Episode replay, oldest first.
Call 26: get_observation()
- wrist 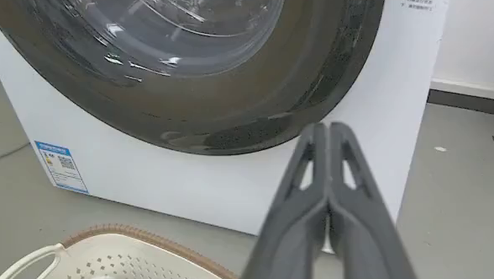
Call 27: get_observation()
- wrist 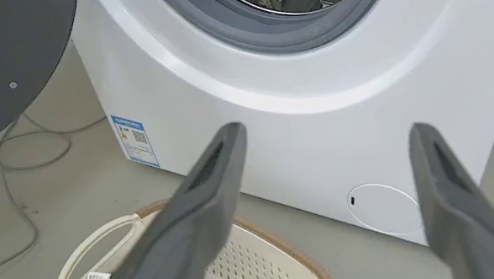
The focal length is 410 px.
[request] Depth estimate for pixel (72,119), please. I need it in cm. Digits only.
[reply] 103.2
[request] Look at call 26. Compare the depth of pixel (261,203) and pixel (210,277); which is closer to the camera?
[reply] pixel (210,277)
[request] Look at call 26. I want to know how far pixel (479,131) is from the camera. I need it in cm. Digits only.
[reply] 89.1
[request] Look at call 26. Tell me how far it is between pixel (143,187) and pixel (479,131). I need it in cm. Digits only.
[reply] 73.2
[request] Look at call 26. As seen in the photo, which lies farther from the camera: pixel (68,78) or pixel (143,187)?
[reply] pixel (143,187)
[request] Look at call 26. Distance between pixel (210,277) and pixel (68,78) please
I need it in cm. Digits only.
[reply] 30.8
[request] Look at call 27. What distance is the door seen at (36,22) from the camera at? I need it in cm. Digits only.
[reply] 52.9
